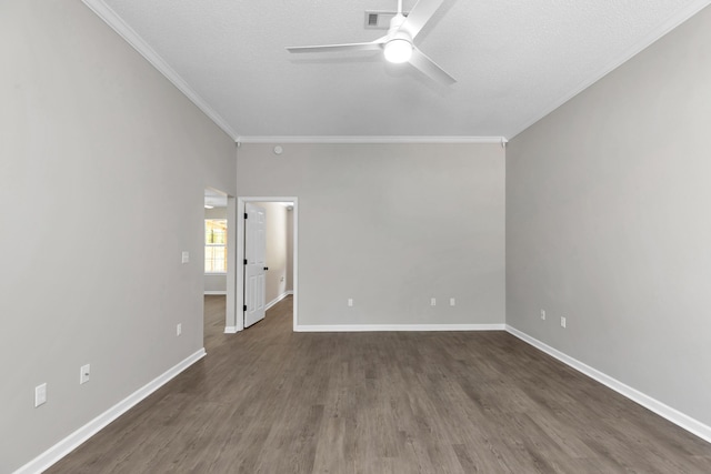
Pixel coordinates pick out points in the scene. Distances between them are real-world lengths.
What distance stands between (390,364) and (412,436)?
1.36 meters

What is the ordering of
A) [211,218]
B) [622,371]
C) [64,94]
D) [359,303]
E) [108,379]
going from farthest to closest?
[211,218]
[359,303]
[622,371]
[108,379]
[64,94]

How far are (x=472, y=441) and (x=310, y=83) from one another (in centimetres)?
336

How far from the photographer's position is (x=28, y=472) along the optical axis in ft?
5.90

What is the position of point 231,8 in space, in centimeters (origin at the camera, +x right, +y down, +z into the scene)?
(-86, -159, 229)

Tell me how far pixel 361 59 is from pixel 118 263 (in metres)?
2.59

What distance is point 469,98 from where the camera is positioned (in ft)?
12.2

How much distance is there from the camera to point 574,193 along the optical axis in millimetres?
3525

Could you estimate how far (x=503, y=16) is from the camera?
237 cm

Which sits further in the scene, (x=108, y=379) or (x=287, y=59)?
(x=287, y=59)

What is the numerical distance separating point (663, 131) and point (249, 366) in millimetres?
4259

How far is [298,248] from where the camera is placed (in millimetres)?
5016

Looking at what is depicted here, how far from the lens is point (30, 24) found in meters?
1.82

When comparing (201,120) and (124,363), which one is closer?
(124,363)

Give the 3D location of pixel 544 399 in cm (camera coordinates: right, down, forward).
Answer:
(160, 137, 280)

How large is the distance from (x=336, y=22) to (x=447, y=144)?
3101 millimetres

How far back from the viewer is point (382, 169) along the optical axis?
5078 mm

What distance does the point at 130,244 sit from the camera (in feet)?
8.65

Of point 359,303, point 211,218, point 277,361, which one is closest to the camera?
point 277,361

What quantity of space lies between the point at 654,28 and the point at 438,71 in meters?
1.83

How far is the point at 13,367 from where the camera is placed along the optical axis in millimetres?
1729

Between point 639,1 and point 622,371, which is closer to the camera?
point 639,1

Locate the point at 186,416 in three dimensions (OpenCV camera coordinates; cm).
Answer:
(-128, 136, 251)
